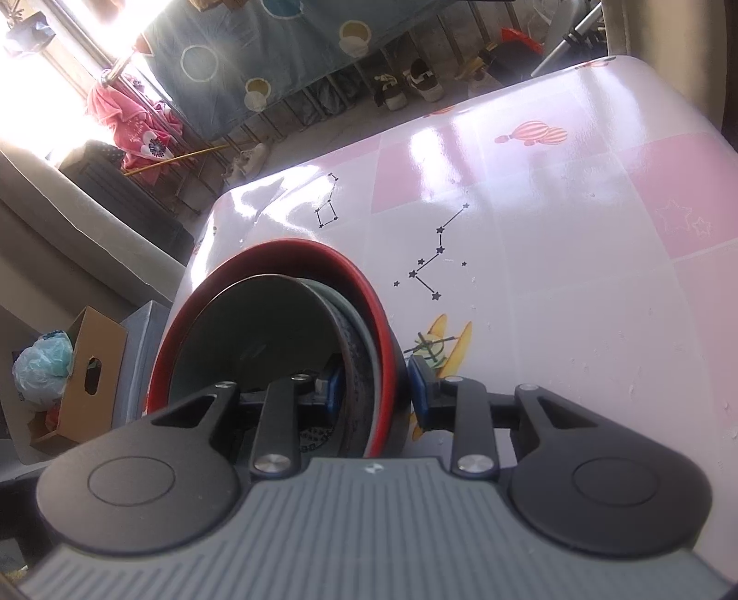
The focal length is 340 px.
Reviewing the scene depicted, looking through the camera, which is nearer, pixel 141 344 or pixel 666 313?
pixel 666 313

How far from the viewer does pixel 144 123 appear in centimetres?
165.4

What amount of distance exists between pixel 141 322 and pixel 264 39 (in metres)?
1.35

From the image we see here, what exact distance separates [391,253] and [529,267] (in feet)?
0.36

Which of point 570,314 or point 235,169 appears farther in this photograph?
point 235,169

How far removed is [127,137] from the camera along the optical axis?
1605 mm

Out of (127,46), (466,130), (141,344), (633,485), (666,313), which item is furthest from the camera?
(127,46)

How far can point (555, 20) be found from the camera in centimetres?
57.3

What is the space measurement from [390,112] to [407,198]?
1281 millimetres

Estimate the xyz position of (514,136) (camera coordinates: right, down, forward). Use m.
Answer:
(0.124, -0.131, 0.269)

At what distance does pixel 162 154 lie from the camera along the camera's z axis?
1794 mm

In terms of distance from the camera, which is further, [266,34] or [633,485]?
[266,34]

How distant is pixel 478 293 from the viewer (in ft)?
0.71

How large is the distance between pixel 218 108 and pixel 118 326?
4.701 ft

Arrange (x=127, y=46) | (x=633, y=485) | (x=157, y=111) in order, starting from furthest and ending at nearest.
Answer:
(x=157, y=111)
(x=127, y=46)
(x=633, y=485)

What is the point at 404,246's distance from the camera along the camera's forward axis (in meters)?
0.27

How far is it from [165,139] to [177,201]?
444 millimetres

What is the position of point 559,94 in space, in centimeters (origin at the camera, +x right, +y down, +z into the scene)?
(18.2, -18.7, 26.9)

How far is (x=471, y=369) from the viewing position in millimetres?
191

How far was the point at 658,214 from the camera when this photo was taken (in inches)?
6.64

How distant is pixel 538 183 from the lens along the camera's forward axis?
0.23 meters

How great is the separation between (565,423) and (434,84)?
1469mm

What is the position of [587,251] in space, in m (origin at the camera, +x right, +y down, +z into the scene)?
(0.133, -0.021, 0.187)
